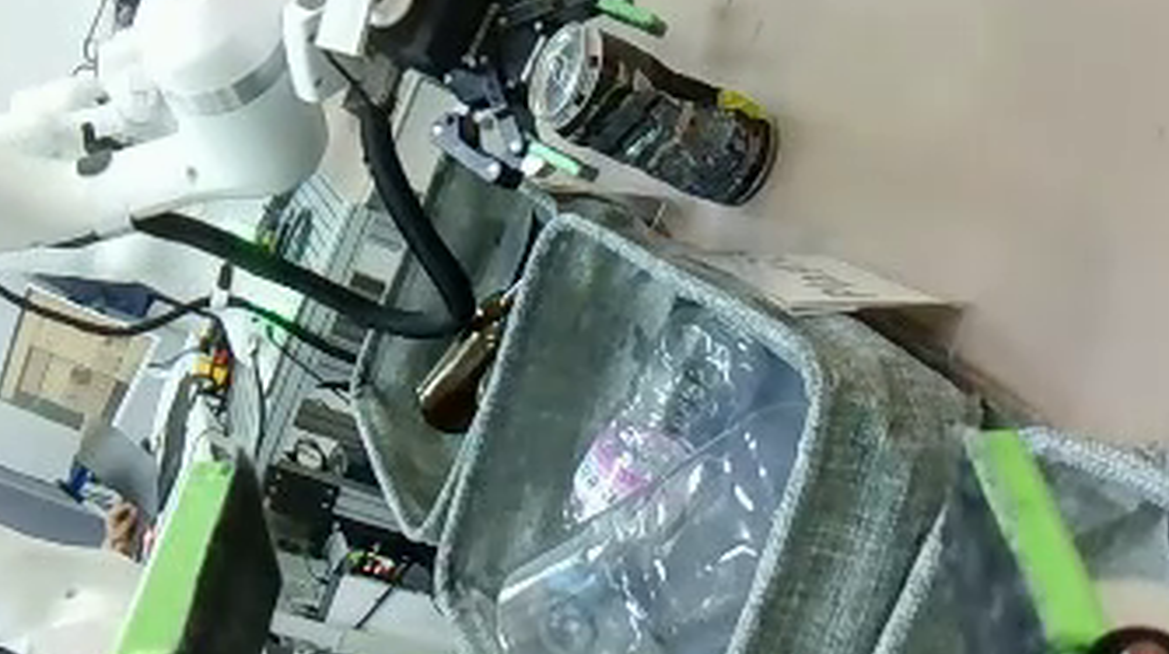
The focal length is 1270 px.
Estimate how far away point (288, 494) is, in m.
2.542
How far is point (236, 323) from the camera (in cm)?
228.4
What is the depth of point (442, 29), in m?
0.733
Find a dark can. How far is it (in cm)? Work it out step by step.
Pixel: (607, 92)
Edge pixels: (537, 60), (769, 176)
Size in pixels = sqrt((769 - 537)^2 + (176 - 60)^2) = 259 px
Actual size: about 14.0 cm
Distance from the camera = focal length * actual size / size in pixels = 1270 * 14.0 / 259 = 68.6 cm
